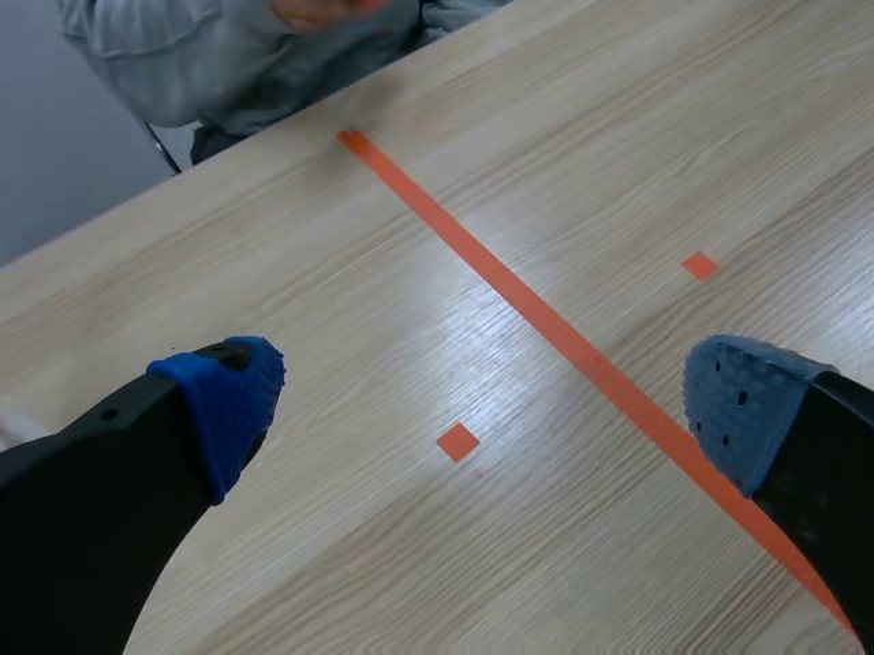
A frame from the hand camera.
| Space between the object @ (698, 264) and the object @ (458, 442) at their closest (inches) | 7.8 in |
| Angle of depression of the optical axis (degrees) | 56° |
